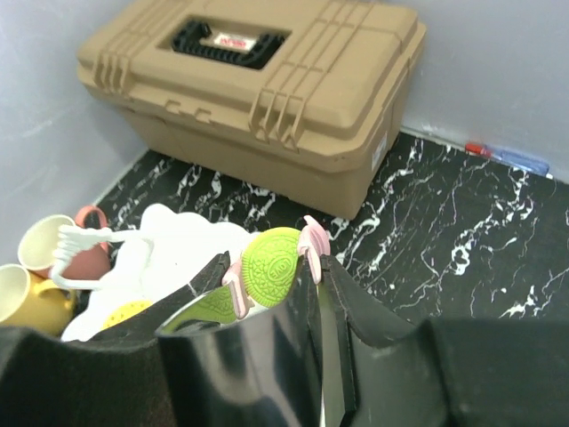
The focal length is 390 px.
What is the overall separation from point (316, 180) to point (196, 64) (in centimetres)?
20.3

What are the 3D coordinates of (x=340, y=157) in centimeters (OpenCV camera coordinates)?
(5.9, -5.8, 40.2)

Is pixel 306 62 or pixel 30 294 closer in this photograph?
pixel 306 62

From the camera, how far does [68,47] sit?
0.592m

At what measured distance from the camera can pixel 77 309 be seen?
56.2 centimetres

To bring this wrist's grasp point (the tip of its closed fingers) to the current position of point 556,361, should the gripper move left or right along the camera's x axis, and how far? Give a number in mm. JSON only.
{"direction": "right", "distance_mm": 26}

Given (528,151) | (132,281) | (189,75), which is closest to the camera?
(132,281)

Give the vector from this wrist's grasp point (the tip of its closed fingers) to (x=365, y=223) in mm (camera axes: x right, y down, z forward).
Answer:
(122, -4, 408)

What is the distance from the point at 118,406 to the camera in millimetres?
54

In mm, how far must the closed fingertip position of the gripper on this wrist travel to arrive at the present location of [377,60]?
344

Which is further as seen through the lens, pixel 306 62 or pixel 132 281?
pixel 306 62

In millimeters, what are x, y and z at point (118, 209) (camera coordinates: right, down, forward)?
(-281, -7, 660)

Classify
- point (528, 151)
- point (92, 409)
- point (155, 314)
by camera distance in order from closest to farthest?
point (92, 409) → point (155, 314) → point (528, 151)

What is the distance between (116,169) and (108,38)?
266 millimetres

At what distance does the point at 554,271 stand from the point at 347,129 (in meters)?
0.329

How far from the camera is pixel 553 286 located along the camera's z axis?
0.461 meters

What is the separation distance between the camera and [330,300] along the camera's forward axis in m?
0.097

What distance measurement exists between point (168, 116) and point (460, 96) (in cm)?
41.5

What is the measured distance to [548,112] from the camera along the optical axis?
498 millimetres

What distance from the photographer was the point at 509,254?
0.492 meters

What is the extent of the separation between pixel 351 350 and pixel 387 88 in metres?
0.410

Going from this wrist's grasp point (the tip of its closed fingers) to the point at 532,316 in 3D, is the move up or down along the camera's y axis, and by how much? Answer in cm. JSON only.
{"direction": "down", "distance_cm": 10.4}

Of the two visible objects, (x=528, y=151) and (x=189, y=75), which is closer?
(x=189, y=75)

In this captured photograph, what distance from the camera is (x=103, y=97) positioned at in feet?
1.854

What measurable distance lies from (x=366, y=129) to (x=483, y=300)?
0.262 metres

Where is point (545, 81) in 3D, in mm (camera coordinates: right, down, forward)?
(330, -167, 474)

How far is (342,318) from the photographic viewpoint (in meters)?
0.083
